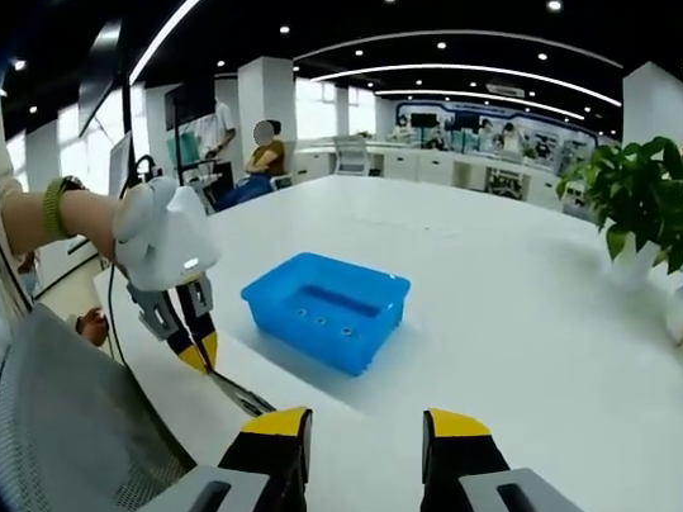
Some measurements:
### How far does the camera sit from the spot at pixel [361, 56]? In m, please.
3.57 m

### Tell me the distance from the camera to the spot at pixel [361, 505]. In m, please.
0.13 m

### What's nearer the camera in this picture, the spot at pixel [325, 226] or the spot at pixel [418, 102]?
the spot at pixel [325, 226]

### between the spot at pixel [159, 162] and the spot at pixel [451, 179] which is further from camera
the spot at pixel [159, 162]

### Tell me the distance from the viewpoint to the spot at pixel [138, 209]. In m, please.
0.13 m

